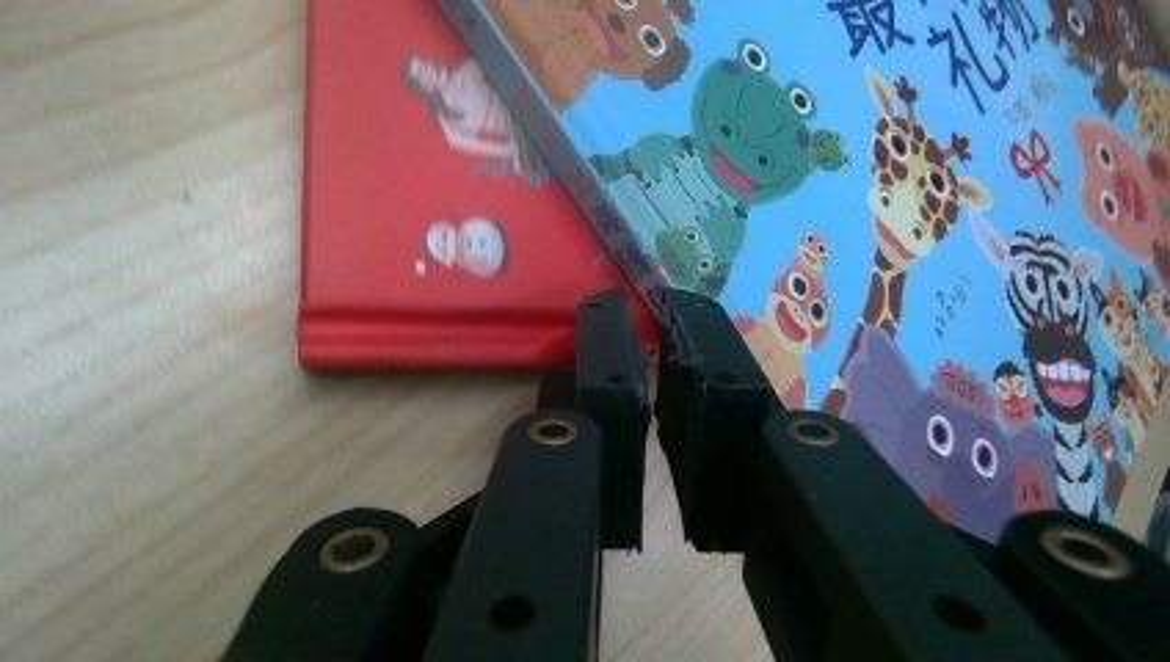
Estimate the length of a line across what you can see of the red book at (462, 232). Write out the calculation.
Actual size ≈ 5.9 cm
Edges: (462, 42), (462, 368)
Size in the image = 368 - 42 = 326 px
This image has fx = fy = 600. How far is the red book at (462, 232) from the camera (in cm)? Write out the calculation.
Depth = focal length · actual size / size in the image = 600 · 5.9 / 326 = 10.9 cm
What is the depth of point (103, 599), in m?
0.08
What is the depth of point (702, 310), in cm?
9.5
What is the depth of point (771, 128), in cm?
13.3
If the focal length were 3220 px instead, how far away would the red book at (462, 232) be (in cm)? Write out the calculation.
Depth = focal length · actual size / size in the image = 3220 · 5.9 / 326 = 58.3 cm
